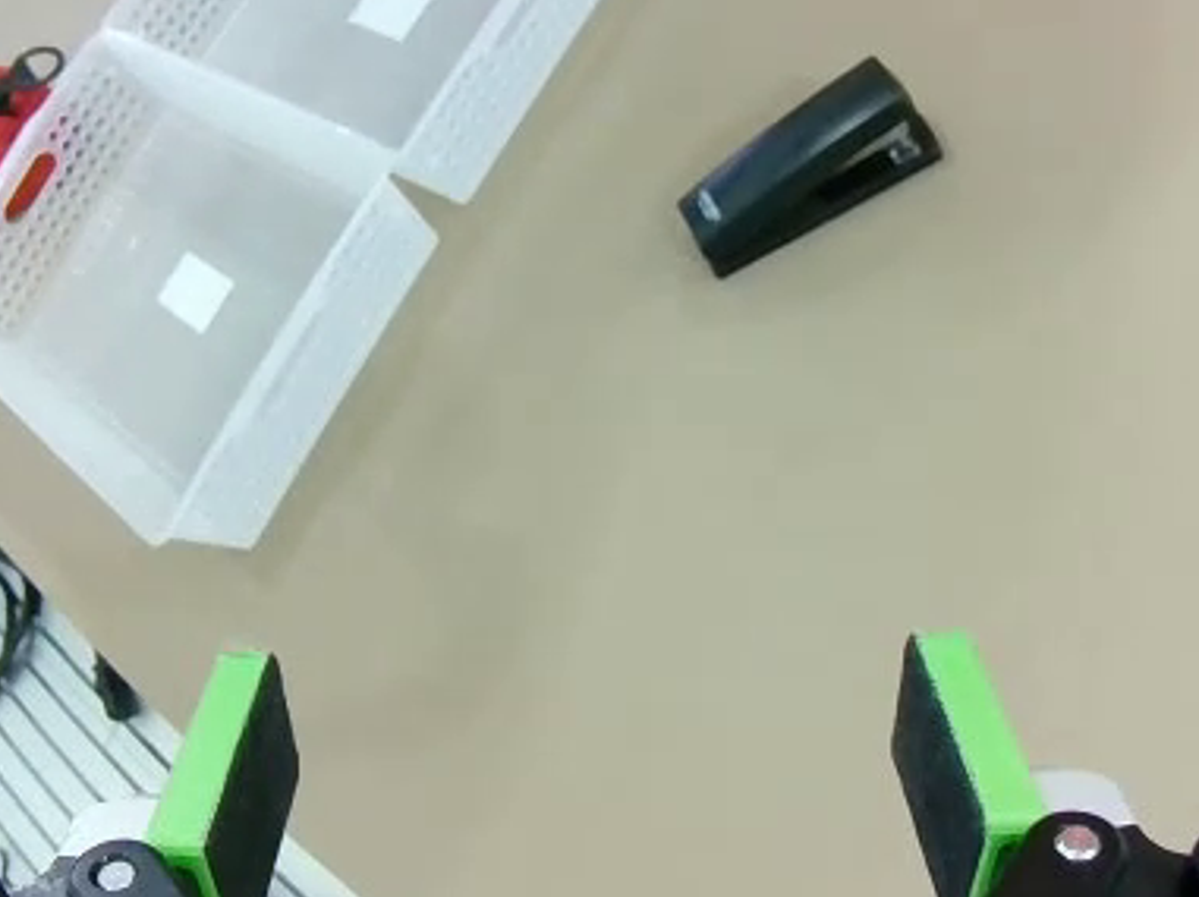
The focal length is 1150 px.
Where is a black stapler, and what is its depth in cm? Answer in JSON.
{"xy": [851, 143], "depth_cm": 47.3}
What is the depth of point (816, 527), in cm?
46.8
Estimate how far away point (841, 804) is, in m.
0.424
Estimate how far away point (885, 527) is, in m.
0.457
